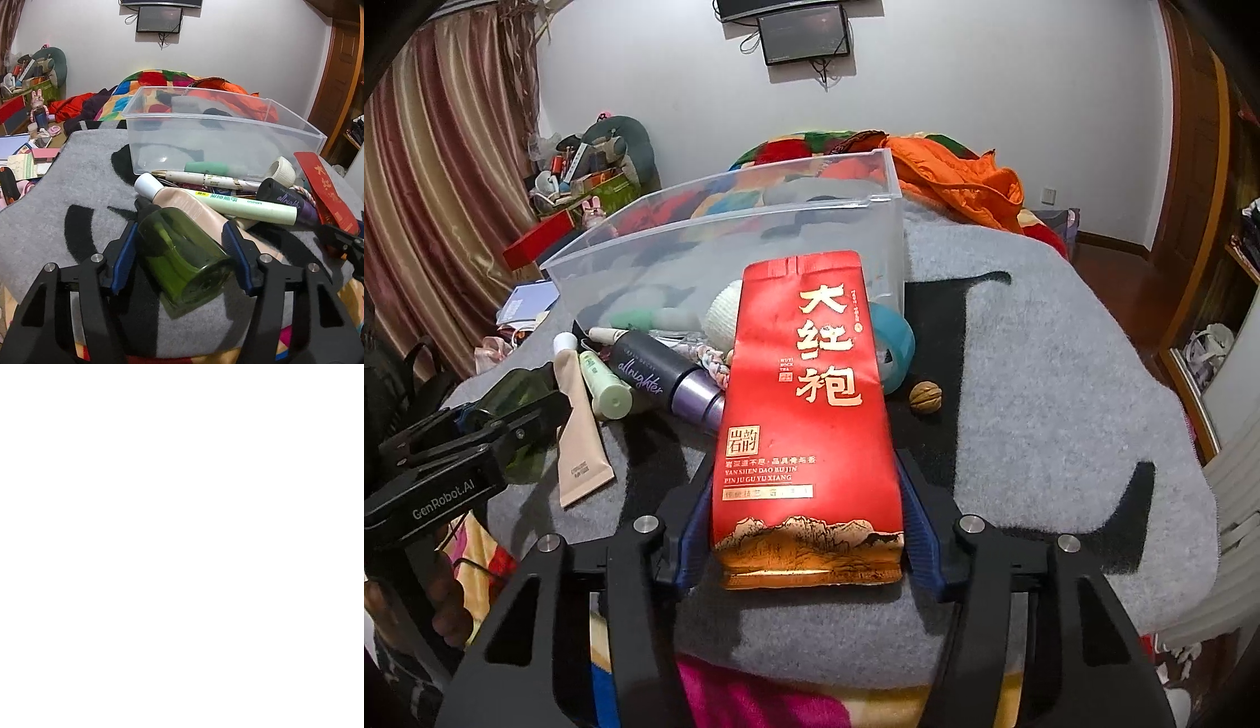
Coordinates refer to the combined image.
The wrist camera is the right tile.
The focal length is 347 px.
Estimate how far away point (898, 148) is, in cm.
44.9
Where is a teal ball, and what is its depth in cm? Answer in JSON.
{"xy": [894, 342], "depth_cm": 13.7}
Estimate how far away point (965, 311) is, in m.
0.18
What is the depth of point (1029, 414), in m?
0.13
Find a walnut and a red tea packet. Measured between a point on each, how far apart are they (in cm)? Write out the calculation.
Walnut: at (926, 397), depth ≈ 13.3 cm
Red tea packet: at (812, 393), depth ≈ 11.4 cm
Difference across the image ≈ 4.6 cm
Depth difference = 13.3 - 11.4 = 1.9 cm
Total distance = √(difference across the image² + depth difference²) = √(4.6² + 1.9²) = 5.0 cm
